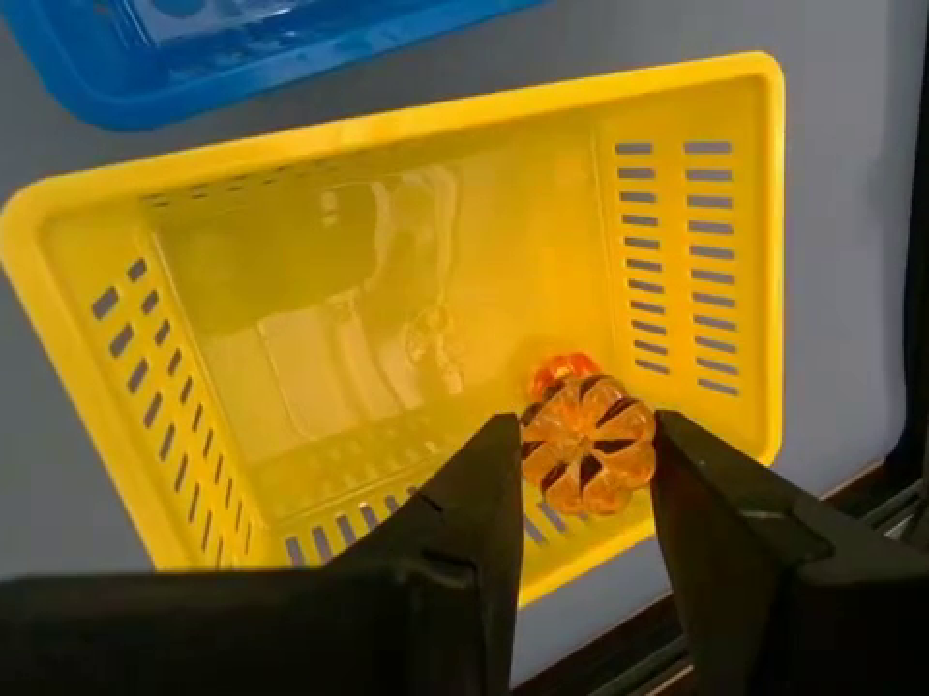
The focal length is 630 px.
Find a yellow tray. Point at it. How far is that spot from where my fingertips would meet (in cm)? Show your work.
Where the fingertips would meet: at (582, 453), depth ~ 10.9 cm
Yellow tray: at (391, 290), depth ~ 17.2 cm
Forward = object depth - fingertip depth = 17.2 - 10.9 = 6.3 cm
Right of the fingertips ~ -4.6 cm
Down from the fingertips ~ -3.4 cm
Total distance = sqrt(forward**2 + right**2 + down**2) = sqrt(6.3**2 + (-4.6)**2 + (-3.4)**2) = 8.5 cm
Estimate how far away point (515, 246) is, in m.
0.186
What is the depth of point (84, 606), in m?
0.034
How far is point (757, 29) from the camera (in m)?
0.208
